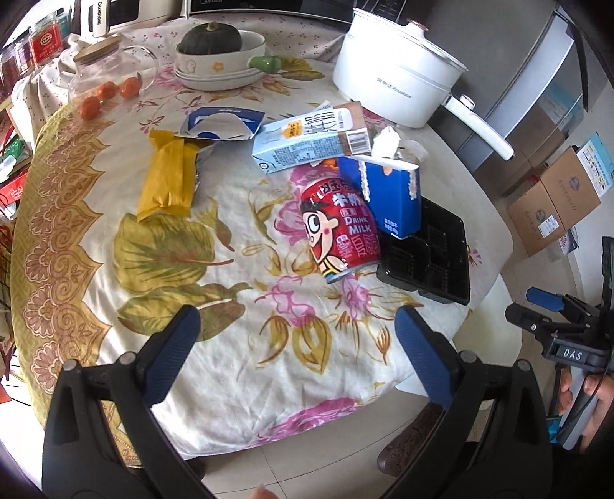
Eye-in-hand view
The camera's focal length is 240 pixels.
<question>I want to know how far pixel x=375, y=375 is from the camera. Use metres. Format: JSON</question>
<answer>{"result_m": 0.183}</answer>
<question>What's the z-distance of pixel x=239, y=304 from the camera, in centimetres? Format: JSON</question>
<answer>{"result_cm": 18.7}</answer>
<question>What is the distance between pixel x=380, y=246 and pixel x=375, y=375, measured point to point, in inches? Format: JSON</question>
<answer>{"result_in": 4.7}</answer>
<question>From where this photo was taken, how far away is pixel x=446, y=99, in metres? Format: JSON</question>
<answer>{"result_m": 0.327}</answer>
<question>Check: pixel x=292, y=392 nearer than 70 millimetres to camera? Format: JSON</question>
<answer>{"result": false}</answer>
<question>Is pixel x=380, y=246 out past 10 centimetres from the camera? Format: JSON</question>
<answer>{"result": true}</answer>
